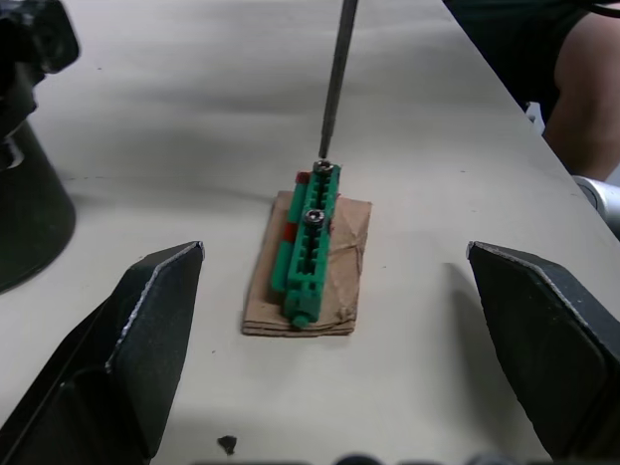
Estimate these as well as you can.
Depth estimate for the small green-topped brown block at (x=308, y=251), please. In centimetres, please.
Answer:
About 10.1 centimetres
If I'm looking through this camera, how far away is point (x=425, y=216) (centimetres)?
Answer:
About 12.4 centimetres
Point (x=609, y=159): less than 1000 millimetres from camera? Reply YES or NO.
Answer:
YES
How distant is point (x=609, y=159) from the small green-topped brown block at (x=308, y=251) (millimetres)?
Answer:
About 752 millimetres
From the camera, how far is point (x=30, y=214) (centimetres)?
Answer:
About 10.1 centimetres
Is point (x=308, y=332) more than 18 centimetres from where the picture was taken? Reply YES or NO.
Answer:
NO
